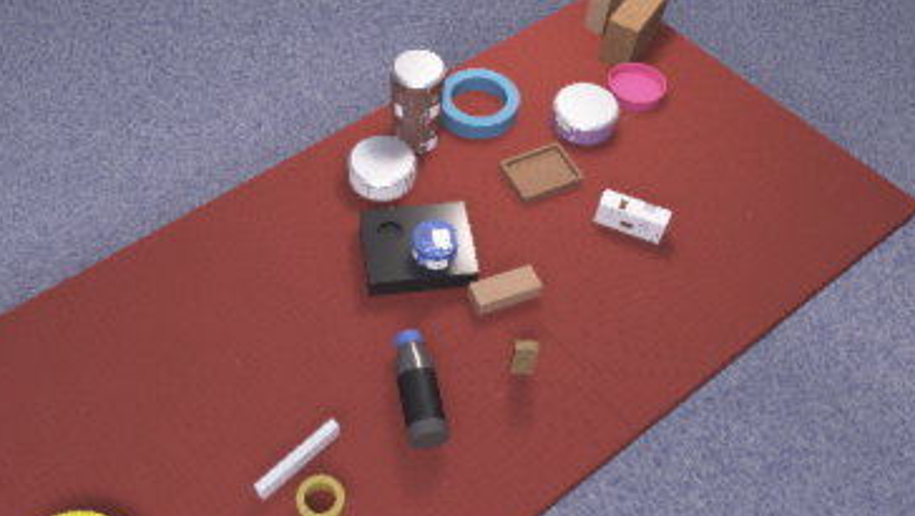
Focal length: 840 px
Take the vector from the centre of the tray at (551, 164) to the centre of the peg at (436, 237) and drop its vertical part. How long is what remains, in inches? 7.8 inches
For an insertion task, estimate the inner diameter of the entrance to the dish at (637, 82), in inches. 2.9 inches
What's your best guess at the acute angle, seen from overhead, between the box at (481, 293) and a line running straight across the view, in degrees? 23°
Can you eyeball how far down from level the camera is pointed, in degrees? 54°
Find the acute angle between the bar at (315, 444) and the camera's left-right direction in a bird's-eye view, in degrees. 47°
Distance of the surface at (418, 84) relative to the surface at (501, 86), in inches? 7.3 inches
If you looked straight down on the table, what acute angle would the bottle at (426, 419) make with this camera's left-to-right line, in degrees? 78°
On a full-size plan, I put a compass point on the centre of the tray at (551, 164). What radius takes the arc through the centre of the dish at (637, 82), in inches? 8.2 inches
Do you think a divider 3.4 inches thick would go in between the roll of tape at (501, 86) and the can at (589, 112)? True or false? false
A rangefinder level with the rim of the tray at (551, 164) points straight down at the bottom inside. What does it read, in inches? 0.3 inches
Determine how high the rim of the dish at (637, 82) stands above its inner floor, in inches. 0.6 inches
